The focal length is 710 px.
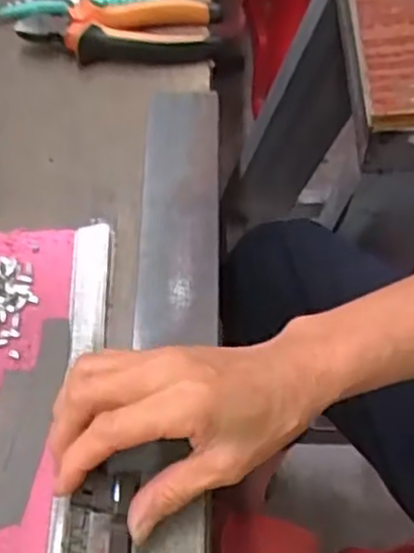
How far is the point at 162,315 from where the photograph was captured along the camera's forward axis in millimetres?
423

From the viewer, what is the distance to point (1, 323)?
41.2cm

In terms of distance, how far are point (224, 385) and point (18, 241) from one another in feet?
0.604

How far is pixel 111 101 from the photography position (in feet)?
1.756

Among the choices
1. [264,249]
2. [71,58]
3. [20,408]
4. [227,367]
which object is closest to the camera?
[227,367]

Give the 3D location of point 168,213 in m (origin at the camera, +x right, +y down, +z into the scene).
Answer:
(-0.026, -0.040, 0.464)

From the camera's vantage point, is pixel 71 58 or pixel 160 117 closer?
pixel 160 117

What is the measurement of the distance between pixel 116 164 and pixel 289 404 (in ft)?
0.740

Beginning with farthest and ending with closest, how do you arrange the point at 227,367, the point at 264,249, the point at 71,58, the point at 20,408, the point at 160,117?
the point at 264,249, the point at 71,58, the point at 160,117, the point at 20,408, the point at 227,367

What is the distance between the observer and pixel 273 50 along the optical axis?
1.479 metres

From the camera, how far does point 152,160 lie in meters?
0.486

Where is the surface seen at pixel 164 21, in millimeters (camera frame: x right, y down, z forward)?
(-35, -195, 567)

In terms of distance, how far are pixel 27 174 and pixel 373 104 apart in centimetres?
26.5

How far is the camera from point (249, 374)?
0.345 metres

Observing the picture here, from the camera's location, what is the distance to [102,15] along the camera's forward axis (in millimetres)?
551

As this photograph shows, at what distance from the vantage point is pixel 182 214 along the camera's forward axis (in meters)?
0.464

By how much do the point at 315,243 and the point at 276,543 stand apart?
1.812 feet

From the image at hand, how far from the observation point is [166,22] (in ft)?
1.864

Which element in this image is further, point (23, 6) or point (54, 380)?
point (23, 6)

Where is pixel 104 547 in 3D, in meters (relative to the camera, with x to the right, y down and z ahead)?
(-0.050, 0.133, 0.337)

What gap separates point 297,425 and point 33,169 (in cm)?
26.6

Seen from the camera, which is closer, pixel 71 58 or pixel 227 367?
pixel 227 367

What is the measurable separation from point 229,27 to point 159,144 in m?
1.077
